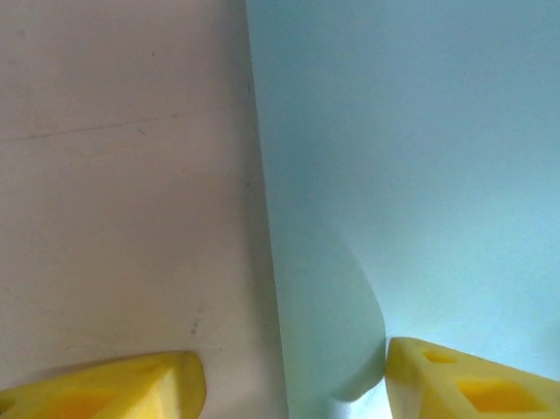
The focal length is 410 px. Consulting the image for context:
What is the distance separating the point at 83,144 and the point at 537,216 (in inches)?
4.21

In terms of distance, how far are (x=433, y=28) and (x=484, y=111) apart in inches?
0.89

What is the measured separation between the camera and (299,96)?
3.00 inches

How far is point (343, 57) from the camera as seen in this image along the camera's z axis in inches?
3.00

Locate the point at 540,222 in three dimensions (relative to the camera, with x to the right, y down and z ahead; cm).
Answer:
(6.8, 0.3, 10.5)

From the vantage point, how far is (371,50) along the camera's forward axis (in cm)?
7.7

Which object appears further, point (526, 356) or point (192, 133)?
point (526, 356)

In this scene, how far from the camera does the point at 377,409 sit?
111 mm

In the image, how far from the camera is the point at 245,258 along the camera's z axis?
0.277 feet

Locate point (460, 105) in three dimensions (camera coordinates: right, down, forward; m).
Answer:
(0.039, -0.022, 0.087)

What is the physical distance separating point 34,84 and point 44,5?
12mm

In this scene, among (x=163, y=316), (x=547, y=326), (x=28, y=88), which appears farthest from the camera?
(x=547, y=326)

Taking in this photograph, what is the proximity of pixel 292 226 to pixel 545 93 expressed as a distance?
6.5cm

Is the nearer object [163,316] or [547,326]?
[163,316]

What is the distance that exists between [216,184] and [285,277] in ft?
0.086

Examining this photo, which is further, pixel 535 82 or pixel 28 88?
pixel 535 82

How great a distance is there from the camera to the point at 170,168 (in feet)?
0.243

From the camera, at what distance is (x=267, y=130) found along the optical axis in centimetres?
7.7

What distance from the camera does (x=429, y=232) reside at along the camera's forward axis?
0.096 metres

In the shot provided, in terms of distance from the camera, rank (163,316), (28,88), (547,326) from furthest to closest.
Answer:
1. (547,326)
2. (163,316)
3. (28,88)

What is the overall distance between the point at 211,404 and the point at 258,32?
81 mm

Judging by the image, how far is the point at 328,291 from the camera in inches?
3.67

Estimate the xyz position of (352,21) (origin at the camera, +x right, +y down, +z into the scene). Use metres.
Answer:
(0.013, -0.035, 0.074)
